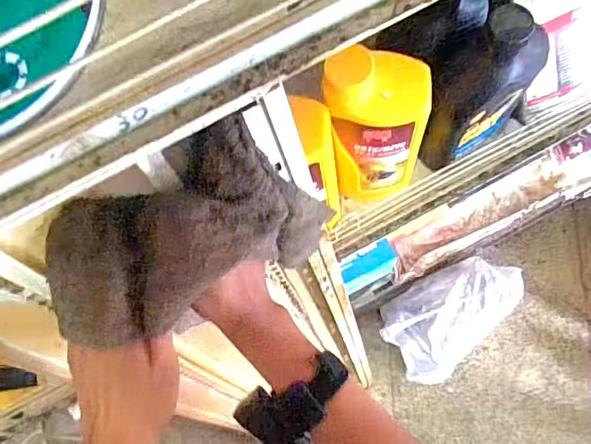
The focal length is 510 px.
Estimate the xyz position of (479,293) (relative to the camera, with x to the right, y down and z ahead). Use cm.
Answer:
(43.3, 16.9, 116.9)

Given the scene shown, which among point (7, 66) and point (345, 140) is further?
point (345, 140)

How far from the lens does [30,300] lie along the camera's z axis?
42.0cm

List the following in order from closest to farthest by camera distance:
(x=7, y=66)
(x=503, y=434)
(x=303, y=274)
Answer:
1. (x=7, y=66)
2. (x=303, y=274)
3. (x=503, y=434)

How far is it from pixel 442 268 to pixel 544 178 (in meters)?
0.35

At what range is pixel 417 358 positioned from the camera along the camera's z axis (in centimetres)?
120.0

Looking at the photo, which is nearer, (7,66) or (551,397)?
(7,66)

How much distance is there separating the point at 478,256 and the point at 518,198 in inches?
7.25

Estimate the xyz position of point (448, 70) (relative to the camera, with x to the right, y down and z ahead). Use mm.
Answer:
(150, -147, 510)

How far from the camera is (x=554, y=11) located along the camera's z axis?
55.5cm

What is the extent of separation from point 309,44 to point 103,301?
8.75 inches

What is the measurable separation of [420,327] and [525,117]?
0.66m

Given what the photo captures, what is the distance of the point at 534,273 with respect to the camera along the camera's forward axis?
1445 mm

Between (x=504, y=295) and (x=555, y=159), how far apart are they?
15.42 inches

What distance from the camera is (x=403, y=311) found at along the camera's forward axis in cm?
118.4

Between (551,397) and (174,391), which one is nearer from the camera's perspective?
(174,391)

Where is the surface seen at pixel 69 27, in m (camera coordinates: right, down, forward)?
(-0.098, -0.084, 0.231)

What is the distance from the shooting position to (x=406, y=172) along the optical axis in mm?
570

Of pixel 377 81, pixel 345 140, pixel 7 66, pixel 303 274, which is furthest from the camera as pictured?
pixel 303 274

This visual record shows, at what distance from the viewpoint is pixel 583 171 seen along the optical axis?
130.1cm

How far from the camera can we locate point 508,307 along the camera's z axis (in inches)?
48.22

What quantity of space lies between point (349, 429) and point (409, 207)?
33.0cm

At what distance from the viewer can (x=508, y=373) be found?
1396mm
